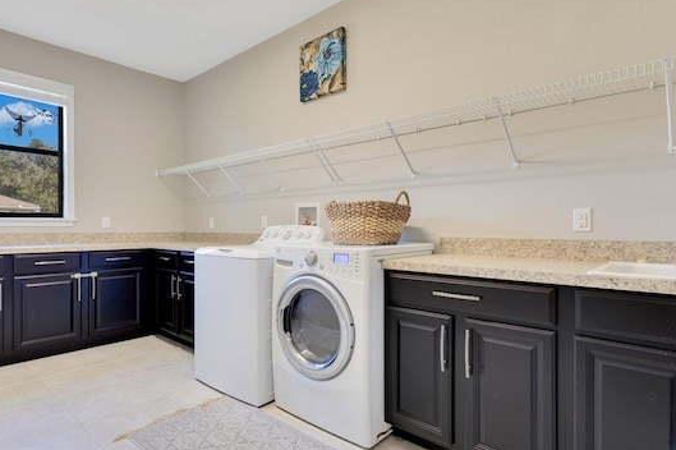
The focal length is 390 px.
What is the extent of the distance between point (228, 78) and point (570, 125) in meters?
2.98

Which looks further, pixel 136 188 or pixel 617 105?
pixel 136 188

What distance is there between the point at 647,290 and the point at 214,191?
352cm

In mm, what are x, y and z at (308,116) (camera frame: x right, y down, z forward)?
(-234, -830, 3020)

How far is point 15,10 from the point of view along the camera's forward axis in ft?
9.26

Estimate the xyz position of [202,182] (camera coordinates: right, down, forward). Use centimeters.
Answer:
(-143, -45, 404)

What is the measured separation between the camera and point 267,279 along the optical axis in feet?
7.40

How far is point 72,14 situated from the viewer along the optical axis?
2.89 meters

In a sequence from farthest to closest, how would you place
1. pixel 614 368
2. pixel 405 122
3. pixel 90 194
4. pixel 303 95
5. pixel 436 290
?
1. pixel 90 194
2. pixel 303 95
3. pixel 405 122
4. pixel 436 290
5. pixel 614 368

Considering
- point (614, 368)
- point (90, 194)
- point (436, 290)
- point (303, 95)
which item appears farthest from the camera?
point (90, 194)

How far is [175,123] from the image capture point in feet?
14.1

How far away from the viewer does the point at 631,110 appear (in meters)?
1.77

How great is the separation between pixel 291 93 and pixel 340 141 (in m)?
0.68

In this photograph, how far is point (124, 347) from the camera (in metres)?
3.21

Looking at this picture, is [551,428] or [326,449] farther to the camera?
[326,449]

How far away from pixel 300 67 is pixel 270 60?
0.43 m

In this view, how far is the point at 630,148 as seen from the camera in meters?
1.77

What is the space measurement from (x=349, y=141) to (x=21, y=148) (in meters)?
2.90

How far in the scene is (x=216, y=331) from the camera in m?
2.42

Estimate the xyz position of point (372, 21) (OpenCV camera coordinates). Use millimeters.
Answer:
(221, -1347, 2631)

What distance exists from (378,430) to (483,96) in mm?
1801

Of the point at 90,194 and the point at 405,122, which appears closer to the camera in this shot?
the point at 405,122

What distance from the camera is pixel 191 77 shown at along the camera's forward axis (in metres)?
4.18
